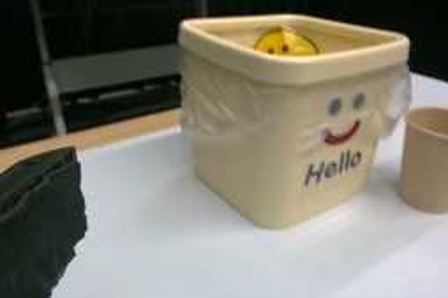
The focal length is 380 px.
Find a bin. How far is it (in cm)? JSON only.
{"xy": [290, 124], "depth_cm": 27.6}
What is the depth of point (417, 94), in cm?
61.9
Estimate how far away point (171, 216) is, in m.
0.344
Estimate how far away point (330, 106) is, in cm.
28.4
